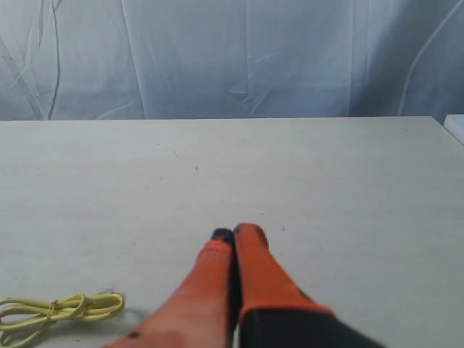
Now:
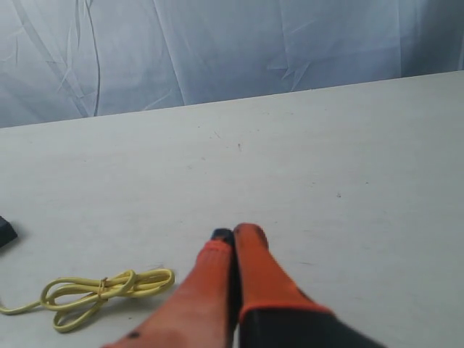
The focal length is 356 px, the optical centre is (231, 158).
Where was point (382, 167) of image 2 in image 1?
[324, 204]
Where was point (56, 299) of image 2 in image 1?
[3, 318]
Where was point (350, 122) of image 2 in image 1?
[300, 156]
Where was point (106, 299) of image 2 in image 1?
[55, 321]
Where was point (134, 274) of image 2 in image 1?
[85, 297]
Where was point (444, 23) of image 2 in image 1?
[390, 72]
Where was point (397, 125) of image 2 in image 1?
[340, 164]
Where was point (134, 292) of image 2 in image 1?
[84, 316]
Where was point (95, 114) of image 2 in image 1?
[49, 117]
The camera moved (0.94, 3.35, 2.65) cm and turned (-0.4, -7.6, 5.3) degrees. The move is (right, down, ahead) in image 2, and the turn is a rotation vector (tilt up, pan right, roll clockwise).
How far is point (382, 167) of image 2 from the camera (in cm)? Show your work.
Match in image 1: (324, 204)
Lens distortion: small
Without the rotation = (324, 204) rotated by (0.4, 7.6, -5.3) degrees = (380, 192)
Shift in y = 192 - 167 = 25 px
Pixels from centre = 192 - 158 = 34 px
Depth = (focal length * move down - pixels from centre * move ahead) / shift = (356 * 3.35 - 34 * 2.65) / 25 = (1192.6 - 90.1) / 25 = 1102.5 / 25 = 44.1 cm
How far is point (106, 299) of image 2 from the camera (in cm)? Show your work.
Match in image 1: (55, 321)
Lens distortion: small
Without the rotation = (55, 321) rotated by (0.4, 7.6, -5.3) degrees = (125, 322)
Shift in y = 322 - 299 = 23 px
Pixels from centre = 322 - 158 = 164 px
Depth = (focal length * move down - pixels from centre * move ahead) / shift = (356 * 3.35 - 164 * 2.65) / 23 = (1192.6 - 434.6) / 23 = 758 / 23 = 33.0 cm
